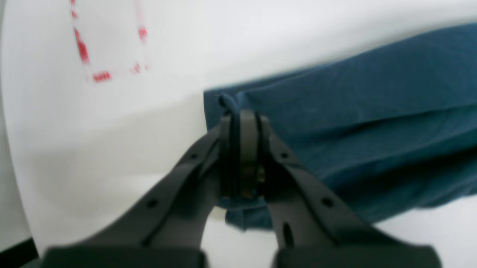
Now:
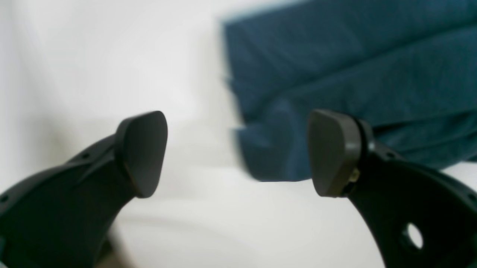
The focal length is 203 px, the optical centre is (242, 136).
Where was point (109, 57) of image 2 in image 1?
[59, 123]
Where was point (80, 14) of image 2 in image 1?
[31, 77]
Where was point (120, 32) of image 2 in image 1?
[75, 101]
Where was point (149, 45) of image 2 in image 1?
[105, 118]
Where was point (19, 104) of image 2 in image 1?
out of view
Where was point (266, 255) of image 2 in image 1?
out of view
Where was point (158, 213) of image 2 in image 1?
out of view
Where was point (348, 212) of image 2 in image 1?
out of view
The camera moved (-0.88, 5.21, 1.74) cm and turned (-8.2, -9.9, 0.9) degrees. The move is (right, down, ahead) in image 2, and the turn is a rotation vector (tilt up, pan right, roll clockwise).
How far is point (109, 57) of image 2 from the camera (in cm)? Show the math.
Same point in image 1: (59, 123)
Lens distortion: small
With the camera's turn undone = (59, 123) rotated by (8.2, 9.9, -0.9) degrees = (112, 99)
Shift in y = 99 - 57 = 42 px
Pixels from centre = 99 - 136 = -37 px
Depth = (focal length * move down - pixels from centre * move ahead) / shift = (203 * 5.21 - (-37) * 1.74) / 42 = (1057.63 - (-64.38)) / 42 = 1122.01 / 42 = 26.7 cm
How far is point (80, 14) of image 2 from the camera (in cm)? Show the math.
Same point in image 1: (31, 77)
Lens distortion: too large to triangulate
Estimated depth: about 26.2 cm
